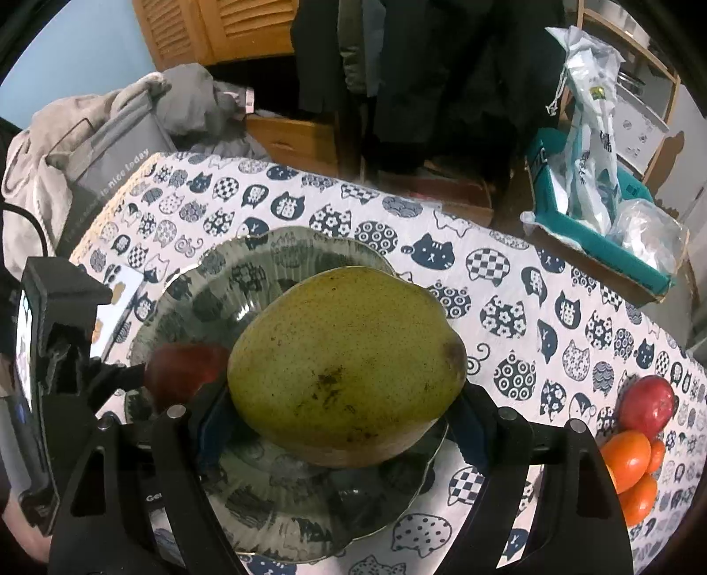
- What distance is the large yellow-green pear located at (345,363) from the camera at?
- 69 mm.
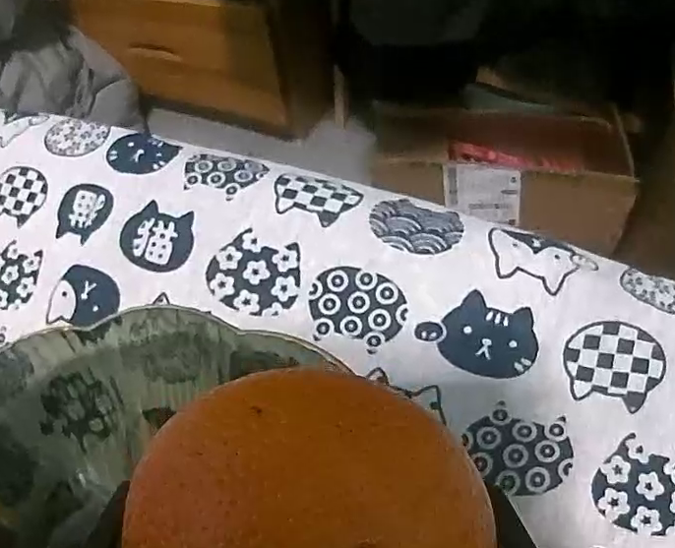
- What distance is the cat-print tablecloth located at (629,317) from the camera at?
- 219 mm.
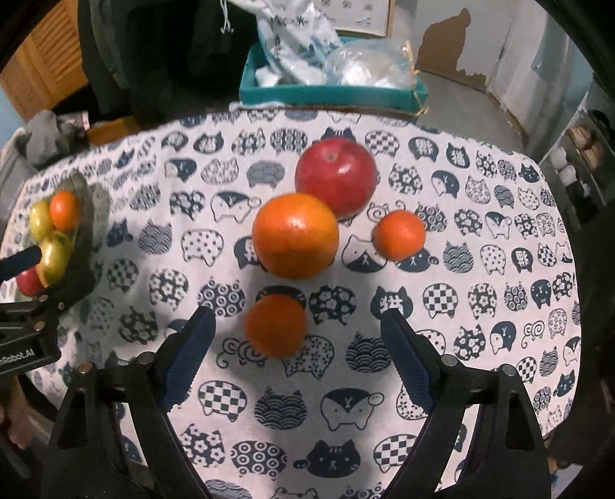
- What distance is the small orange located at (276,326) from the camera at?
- 151 mm.
